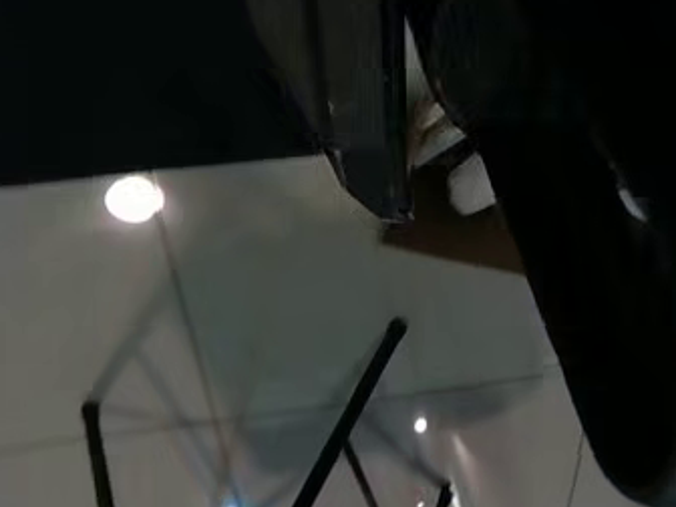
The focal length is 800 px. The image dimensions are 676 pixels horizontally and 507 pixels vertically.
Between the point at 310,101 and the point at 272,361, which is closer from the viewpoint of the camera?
the point at 310,101

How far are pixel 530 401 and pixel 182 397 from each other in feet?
1.52

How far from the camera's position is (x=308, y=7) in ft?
0.21

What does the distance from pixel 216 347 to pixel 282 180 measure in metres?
0.24

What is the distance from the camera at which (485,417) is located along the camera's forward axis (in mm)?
1086

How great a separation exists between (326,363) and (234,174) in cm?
28.5

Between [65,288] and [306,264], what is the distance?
0.26 m

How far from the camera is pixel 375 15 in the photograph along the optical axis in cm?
6.5

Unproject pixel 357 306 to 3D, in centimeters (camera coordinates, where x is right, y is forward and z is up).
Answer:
(2.4, 93.9, -6.5)

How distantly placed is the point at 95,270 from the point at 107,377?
0.519 ft

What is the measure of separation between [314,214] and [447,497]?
0.53 m

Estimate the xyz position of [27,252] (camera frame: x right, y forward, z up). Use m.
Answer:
(-0.320, 0.864, -0.001)

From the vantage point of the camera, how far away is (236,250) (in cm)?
88.2

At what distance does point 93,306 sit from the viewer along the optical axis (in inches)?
35.89

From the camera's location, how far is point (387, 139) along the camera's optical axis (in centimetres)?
7.8

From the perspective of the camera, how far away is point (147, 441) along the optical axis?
1049mm

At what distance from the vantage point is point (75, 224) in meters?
0.85

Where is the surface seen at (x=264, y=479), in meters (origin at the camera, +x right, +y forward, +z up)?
(-0.102, 1.122, -0.321)

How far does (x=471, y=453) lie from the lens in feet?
3.71
